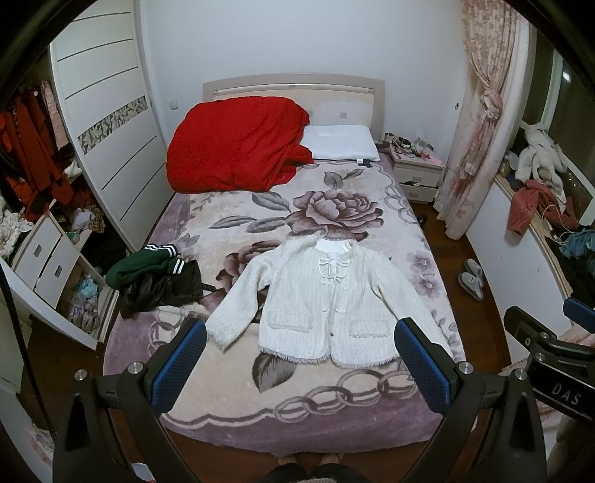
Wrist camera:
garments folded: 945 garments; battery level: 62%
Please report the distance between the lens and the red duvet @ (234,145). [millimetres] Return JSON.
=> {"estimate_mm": 1012}
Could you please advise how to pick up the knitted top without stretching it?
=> Lift gently, supporting both shoulders.
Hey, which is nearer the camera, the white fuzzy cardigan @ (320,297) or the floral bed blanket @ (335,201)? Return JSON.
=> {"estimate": "white fuzzy cardigan"}
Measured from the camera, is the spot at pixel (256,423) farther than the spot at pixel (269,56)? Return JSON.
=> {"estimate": false}
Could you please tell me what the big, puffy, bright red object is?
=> It is a bunched-up red duvet.
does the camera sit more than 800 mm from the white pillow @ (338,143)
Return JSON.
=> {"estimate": true}
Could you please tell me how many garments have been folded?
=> 945 garments
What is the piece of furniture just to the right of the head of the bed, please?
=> A white nightstand.
